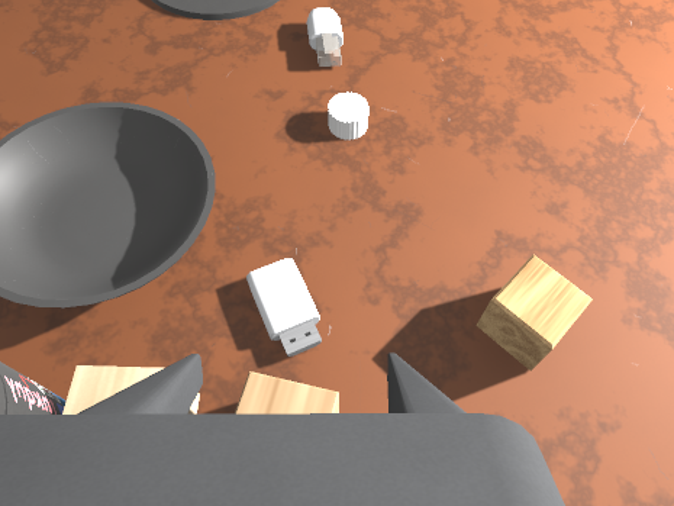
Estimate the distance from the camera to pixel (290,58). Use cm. 29.3 cm.
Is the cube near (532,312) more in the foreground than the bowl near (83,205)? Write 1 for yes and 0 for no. 1
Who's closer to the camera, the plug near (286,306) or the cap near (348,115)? The plug.
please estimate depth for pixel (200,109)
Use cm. 27.5 cm.
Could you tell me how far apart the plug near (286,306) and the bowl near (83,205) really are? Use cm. 10.2 cm.
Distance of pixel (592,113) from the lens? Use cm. 27.5 cm.
